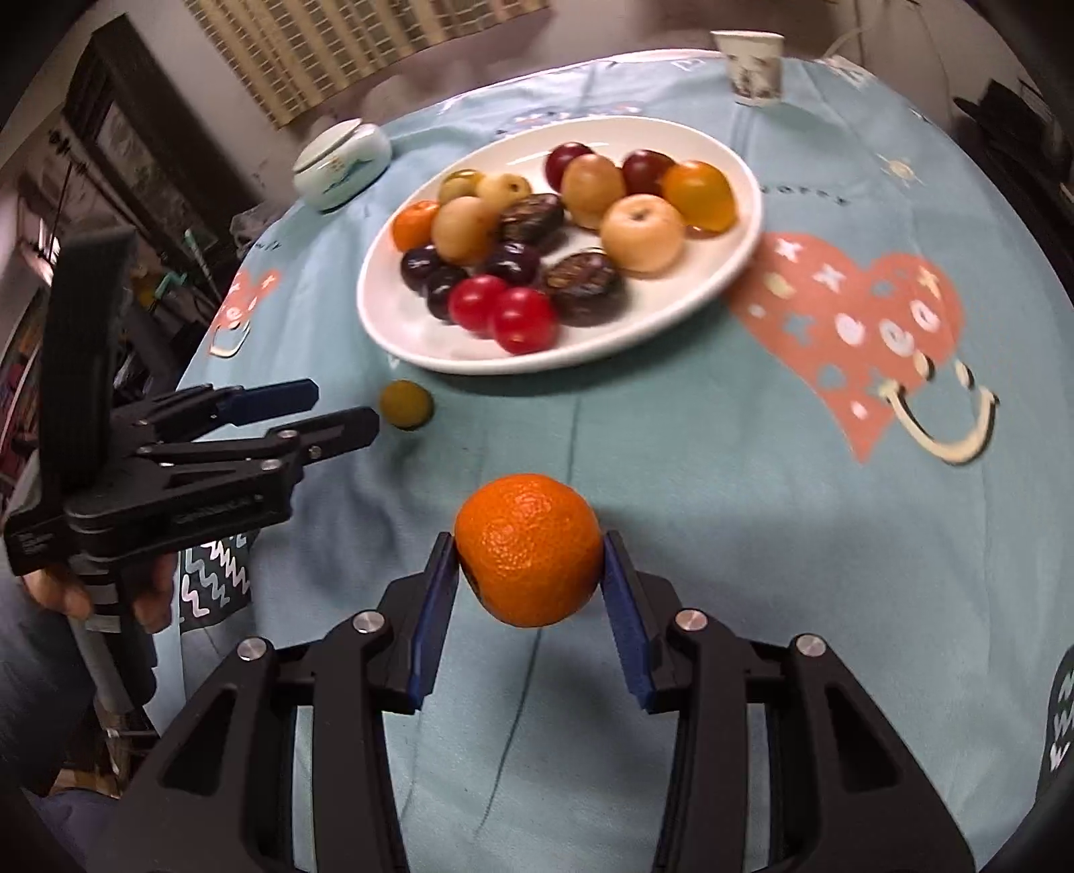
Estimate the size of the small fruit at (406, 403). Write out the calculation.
Physical size: about 2.5 cm
Endpoints: (395, 427), (417, 383)
Apparent size = sqrt((417 - 395)^2 + (427 - 383)^2) = 49 px
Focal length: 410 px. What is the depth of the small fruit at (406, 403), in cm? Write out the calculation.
Depth = focal length * physical size / apparent size = 410 * 2.5 / 49 = 20.9 cm
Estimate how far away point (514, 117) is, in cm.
36.8
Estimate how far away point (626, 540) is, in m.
0.155
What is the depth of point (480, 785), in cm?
12.4
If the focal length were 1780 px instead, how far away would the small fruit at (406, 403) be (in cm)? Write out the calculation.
Depth = focal length * physical size / apparent size = 1780 * 2.5 / 49 = 90.8 cm
